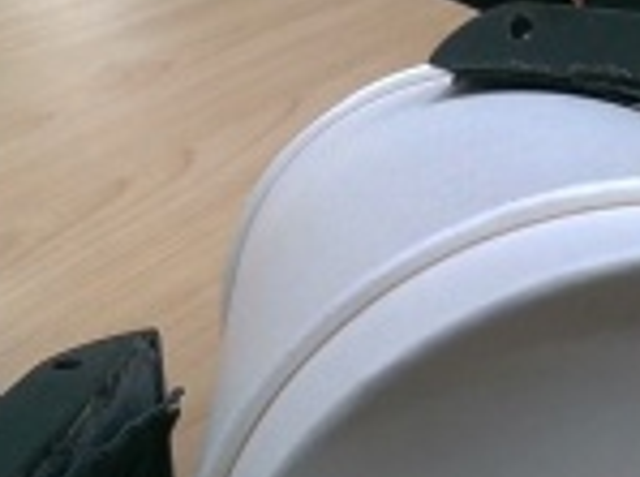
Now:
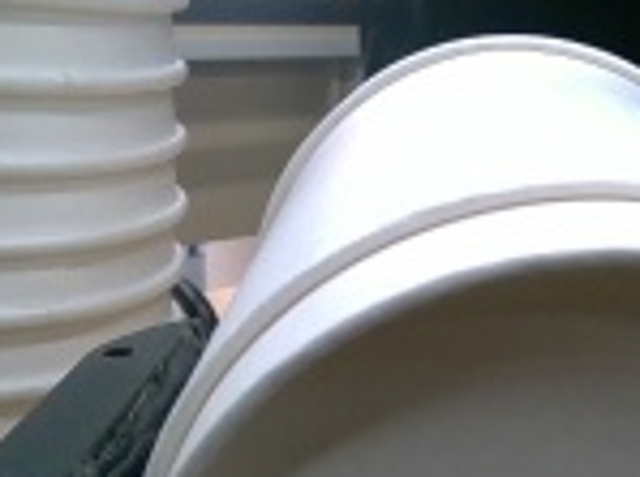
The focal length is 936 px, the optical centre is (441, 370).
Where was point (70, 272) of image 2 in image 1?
out of view
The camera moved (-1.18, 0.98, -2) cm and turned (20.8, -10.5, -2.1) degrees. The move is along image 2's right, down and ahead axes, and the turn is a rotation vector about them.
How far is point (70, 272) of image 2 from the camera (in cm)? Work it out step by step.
Match in image 1: out of view, so can't triangulate
Estimated depth ≈ 17.3 cm
